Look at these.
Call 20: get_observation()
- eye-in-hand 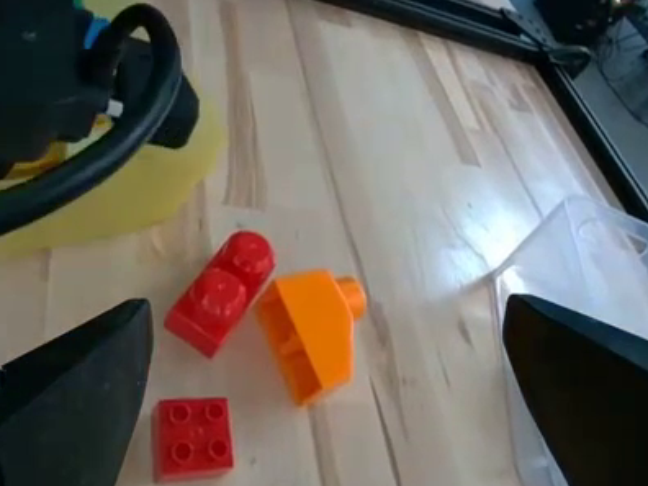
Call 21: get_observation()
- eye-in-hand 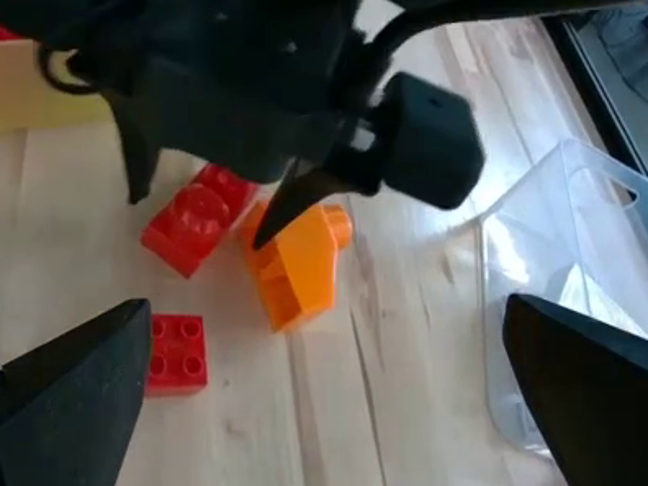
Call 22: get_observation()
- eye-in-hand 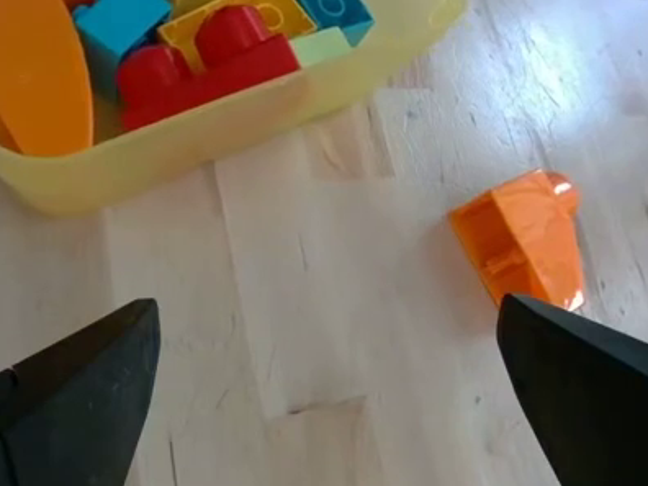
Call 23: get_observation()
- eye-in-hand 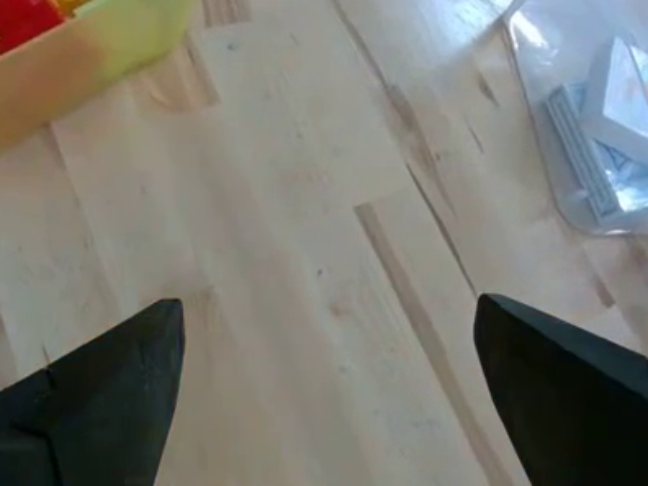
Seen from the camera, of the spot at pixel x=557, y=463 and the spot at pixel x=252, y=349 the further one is the spot at pixel x=252, y=349.
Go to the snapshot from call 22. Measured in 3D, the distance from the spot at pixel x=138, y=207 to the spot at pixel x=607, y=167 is 10.6 in.
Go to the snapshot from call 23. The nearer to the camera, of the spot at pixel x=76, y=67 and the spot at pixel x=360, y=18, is the spot at pixel x=76, y=67.
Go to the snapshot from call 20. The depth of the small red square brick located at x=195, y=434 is 9.1 in.
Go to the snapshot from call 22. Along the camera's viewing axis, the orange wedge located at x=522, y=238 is 9.3 in out.
